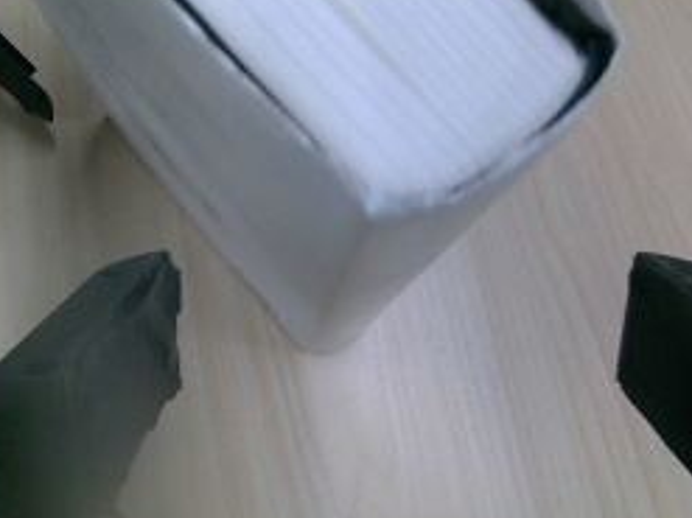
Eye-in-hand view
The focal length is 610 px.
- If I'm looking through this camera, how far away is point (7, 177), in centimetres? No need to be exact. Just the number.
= 27
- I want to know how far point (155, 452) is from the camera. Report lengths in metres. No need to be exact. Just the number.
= 0.25
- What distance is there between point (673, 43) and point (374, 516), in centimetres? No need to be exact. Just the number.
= 29
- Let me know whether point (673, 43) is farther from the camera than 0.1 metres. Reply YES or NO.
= YES
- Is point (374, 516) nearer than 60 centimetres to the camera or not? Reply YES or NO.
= YES
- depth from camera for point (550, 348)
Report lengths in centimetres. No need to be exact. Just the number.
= 28
